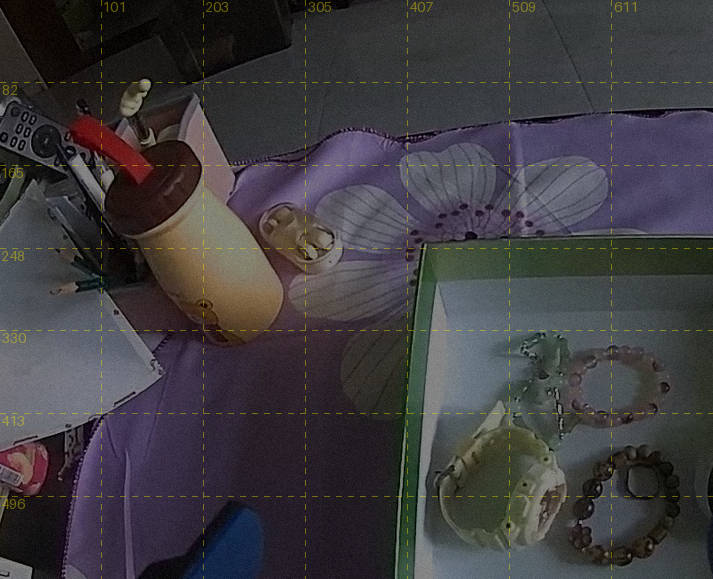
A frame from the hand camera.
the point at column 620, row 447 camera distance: 10.3 inches.
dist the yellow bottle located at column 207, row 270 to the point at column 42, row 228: 6.6 inches.
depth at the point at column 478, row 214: 15.2 inches.
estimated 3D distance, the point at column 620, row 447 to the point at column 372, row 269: 8.1 inches.
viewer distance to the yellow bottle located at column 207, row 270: 13.0 inches.
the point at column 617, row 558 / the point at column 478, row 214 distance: 9.9 inches.
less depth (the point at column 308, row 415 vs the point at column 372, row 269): The point at column 308, row 415.
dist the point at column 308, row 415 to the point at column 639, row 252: 8.5 inches.
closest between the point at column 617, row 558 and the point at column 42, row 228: The point at column 617, row 558.
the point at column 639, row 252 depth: 10.4 inches.
